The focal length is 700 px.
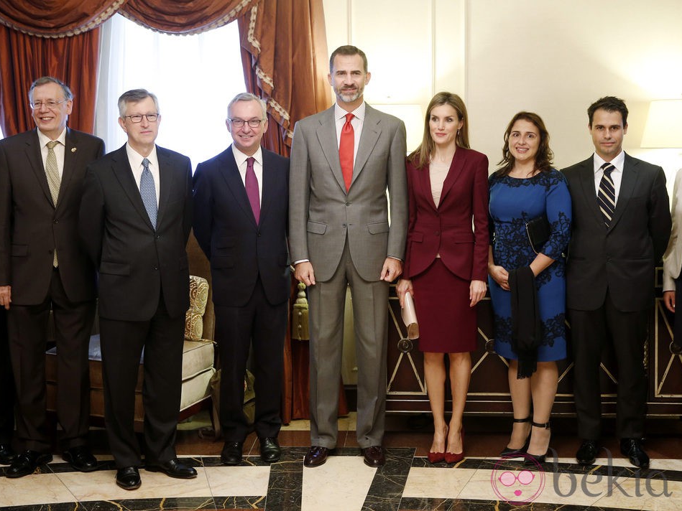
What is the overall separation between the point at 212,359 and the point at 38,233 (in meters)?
1.15

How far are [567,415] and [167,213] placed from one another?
2.25 metres

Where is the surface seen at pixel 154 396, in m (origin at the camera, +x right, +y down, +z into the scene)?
(-0.84, 0.64, 3.17)

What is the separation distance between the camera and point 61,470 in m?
3.25

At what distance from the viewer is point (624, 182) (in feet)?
10.5

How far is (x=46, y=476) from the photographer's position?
3.18m

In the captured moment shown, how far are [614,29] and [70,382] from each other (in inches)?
144

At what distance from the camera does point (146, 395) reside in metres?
3.18

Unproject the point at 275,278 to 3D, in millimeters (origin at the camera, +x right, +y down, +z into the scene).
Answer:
(-301, 107, 3229)

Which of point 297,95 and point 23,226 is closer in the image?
point 23,226

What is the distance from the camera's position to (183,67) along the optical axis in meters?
4.33

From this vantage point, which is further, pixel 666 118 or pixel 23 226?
pixel 666 118

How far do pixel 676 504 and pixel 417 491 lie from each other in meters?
1.04

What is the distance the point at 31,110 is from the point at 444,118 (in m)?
2.48

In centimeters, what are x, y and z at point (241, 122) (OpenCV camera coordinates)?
(-45, -60, 318)

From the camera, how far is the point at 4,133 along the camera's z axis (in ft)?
13.4

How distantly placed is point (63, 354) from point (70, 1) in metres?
2.08

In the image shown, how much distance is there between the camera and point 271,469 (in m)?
3.25

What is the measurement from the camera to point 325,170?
321 cm

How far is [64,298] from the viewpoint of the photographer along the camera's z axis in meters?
3.24

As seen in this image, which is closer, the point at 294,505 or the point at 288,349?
the point at 294,505
